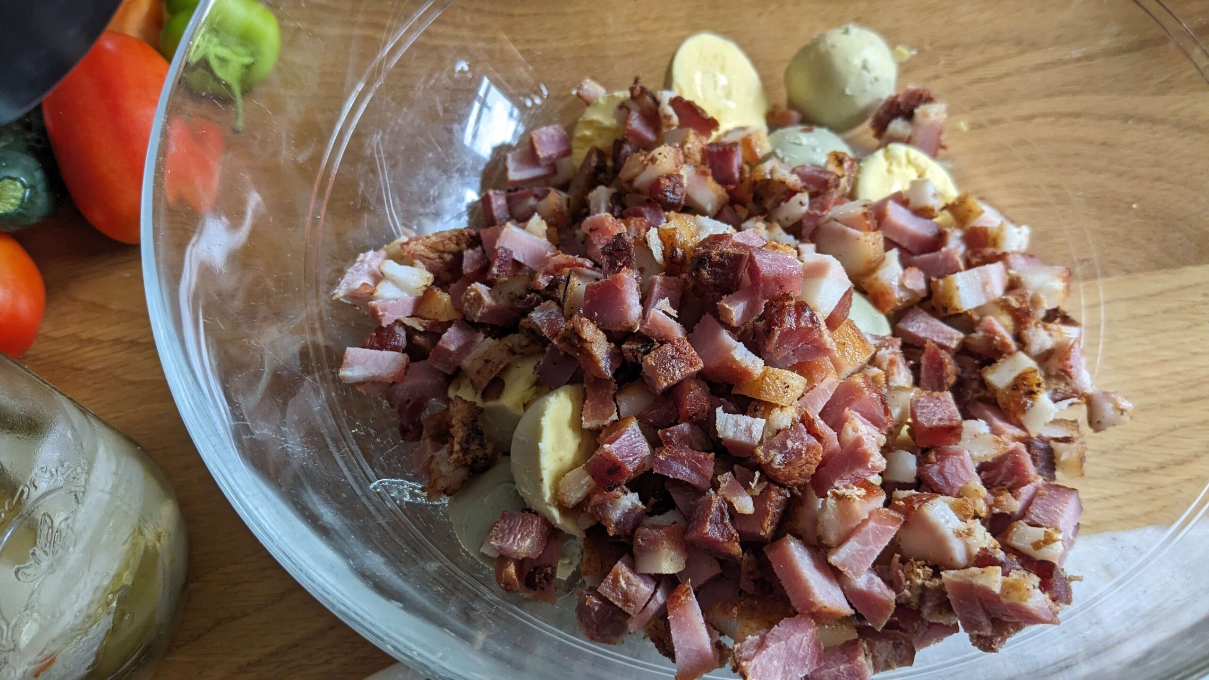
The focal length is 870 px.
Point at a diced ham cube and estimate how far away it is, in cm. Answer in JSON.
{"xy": [689, 635], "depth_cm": 20.2}
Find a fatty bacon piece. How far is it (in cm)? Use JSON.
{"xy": [806, 579], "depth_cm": 20.2}
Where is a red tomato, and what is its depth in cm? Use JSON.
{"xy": [108, 131], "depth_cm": 28.0}
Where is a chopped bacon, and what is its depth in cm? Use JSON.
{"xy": [996, 598], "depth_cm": 20.0}
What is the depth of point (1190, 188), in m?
0.28
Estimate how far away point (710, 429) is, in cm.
22.3
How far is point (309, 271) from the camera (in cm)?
26.2
